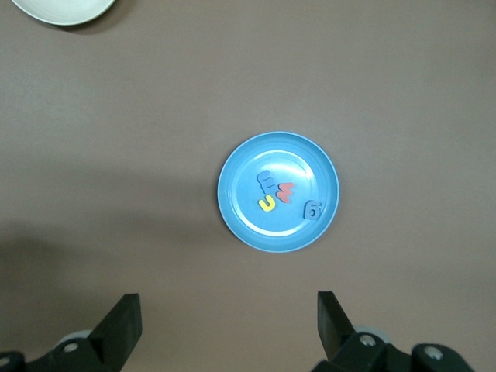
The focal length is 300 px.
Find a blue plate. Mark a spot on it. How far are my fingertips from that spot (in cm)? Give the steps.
Where the fingertips would meet: at (229, 296), depth ~ 16.4 cm
Blue plate: at (277, 191), depth ~ 49.8 cm
Forward = object depth - fingertip depth = 49.8 - 16.4 = 33.4 cm
Right of the fingertips ~ 5.8 cm
Down from the fingertips ~ -5.2 cm
Distance = sqrt(forward**2 + right**2 + down**2) = sqrt(33.4**2 + 5.8**2 + (-5.2)**2) = 34.3 cm
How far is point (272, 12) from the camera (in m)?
0.483
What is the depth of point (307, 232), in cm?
50.0
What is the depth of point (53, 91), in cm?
48.6
